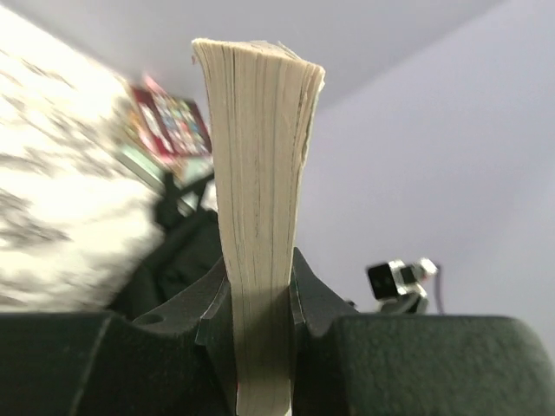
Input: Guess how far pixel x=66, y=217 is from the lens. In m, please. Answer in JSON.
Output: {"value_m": 0.403}
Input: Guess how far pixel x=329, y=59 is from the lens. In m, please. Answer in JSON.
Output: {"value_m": 0.750}
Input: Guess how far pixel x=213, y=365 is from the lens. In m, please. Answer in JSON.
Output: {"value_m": 0.073}
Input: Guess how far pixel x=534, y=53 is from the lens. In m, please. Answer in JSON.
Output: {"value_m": 0.711}
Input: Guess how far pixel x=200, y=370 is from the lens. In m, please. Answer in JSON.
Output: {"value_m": 0.063}
